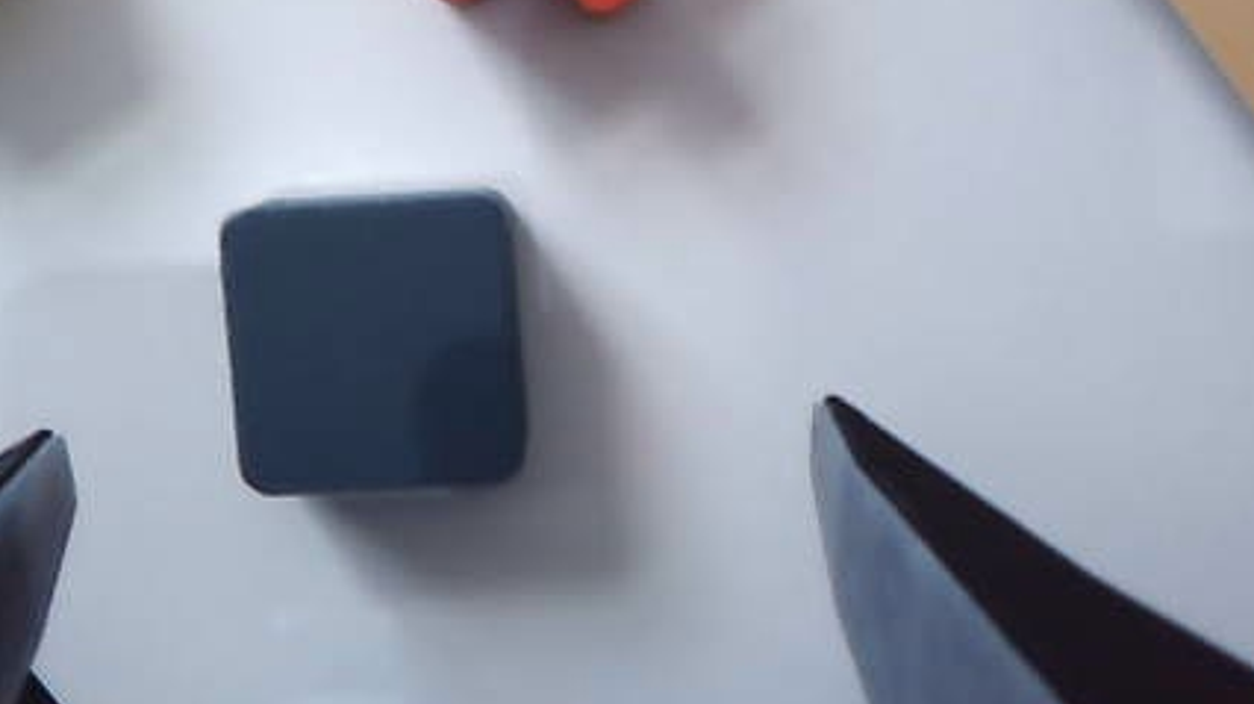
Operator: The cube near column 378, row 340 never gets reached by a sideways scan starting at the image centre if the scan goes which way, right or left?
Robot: Right.
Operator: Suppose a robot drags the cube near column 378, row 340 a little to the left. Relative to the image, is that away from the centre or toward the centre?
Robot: Away from the centre.
